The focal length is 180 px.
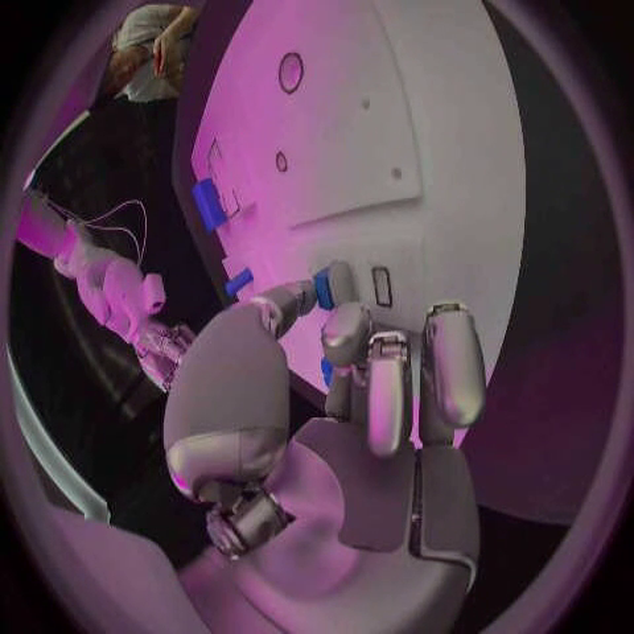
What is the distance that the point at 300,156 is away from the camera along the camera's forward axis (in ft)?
0.332

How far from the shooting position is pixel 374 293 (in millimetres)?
119

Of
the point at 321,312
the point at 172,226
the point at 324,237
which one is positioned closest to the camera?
the point at 324,237

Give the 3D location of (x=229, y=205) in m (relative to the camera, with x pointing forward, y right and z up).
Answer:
(0.170, -0.100, 0.101)

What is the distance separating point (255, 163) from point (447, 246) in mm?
156

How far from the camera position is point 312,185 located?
108 millimetres

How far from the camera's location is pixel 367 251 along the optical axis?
10.8 centimetres

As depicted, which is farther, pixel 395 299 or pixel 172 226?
pixel 172 226

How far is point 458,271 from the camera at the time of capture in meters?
0.080

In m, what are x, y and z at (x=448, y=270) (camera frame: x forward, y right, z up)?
(0.084, 0.073, 0.022)

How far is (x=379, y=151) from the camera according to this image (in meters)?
0.072

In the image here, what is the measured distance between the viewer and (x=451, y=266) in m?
0.082

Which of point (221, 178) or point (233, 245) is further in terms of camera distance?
point (233, 245)

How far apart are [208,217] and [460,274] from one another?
0.284m

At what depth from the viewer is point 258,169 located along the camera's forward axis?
13.2 cm

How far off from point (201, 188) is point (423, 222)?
0.266 meters

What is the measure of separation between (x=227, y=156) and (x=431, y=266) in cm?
19.3

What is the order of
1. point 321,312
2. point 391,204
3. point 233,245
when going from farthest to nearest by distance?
point 233,245 > point 321,312 > point 391,204

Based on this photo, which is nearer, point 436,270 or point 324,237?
point 436,270

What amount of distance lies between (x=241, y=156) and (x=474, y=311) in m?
0.211

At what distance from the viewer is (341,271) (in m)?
0.119

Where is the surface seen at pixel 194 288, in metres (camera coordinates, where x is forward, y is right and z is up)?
(0.557, -0.451, 0.085)

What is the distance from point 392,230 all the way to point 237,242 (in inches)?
8.82
